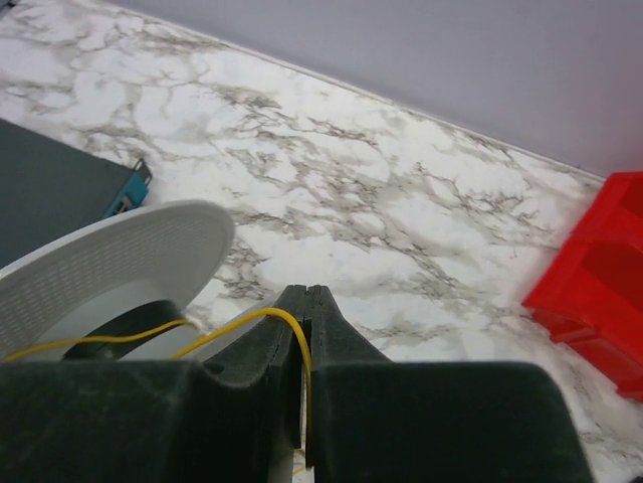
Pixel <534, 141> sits 55 cm from the camera.
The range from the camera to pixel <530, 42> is 44 cm.
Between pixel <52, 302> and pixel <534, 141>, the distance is 59 cm.
